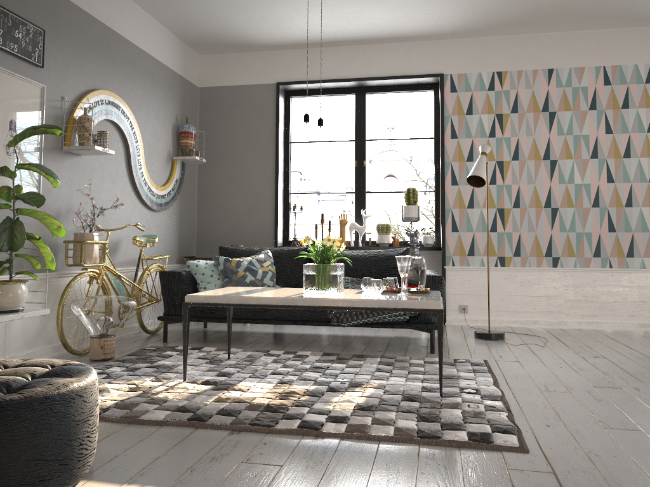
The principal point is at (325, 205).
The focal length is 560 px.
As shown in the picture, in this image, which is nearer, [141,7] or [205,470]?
[205,470]

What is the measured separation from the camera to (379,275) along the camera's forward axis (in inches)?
188

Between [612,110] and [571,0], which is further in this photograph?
[612,110]

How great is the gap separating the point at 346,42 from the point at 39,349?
4.18m

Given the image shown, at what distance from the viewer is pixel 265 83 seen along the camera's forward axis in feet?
20.8

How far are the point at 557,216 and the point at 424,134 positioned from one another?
104 feet

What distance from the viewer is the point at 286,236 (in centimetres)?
636

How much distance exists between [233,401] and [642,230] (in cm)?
452

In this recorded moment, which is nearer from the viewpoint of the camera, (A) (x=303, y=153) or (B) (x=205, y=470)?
(B) (x=205, y=470)

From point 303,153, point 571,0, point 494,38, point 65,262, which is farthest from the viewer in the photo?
point 303,153

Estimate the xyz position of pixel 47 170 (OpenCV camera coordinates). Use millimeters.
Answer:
(-1726, -218, 3499)

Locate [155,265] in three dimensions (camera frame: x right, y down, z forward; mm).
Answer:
(-1517, 539, 5018)

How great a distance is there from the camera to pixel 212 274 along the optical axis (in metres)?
4.72

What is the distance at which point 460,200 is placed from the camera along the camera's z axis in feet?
19.1

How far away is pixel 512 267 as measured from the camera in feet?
18.5

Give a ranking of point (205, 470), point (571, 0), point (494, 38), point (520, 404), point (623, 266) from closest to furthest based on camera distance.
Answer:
point (205, 470)
point (520, 404)
point (571, 0)
point (623, 266)
point (494, 38)

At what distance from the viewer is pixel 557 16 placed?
17.6 feet

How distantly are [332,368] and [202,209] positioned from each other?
3299mm

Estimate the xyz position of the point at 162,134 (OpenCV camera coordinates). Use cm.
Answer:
(-163, -71, 562)

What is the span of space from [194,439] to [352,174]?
1395 inches

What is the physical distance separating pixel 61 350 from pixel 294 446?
258 cm

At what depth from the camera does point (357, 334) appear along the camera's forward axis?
16.6 feet

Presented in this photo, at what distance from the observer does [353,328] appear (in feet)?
17.9
